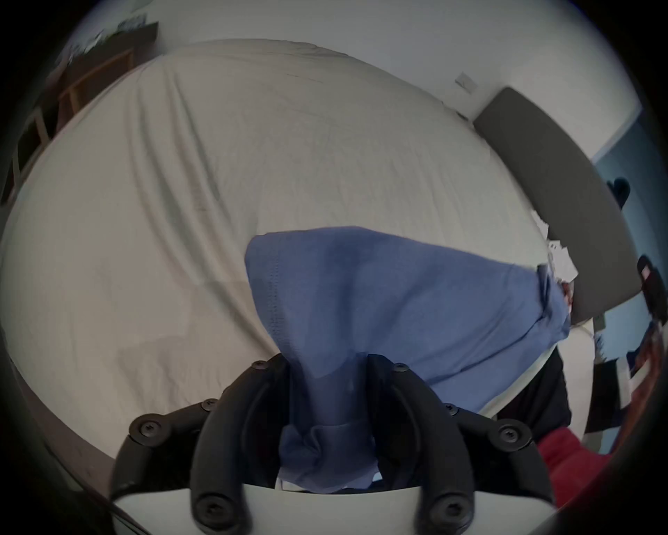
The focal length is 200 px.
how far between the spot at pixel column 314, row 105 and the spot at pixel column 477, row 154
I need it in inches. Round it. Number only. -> 24
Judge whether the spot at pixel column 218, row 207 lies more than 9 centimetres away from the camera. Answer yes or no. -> yes
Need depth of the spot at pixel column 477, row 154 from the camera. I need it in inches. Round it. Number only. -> 20
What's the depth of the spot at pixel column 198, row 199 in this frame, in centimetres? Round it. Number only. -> 13
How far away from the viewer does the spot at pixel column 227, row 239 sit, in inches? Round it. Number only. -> 5
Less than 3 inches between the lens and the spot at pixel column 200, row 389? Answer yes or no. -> no
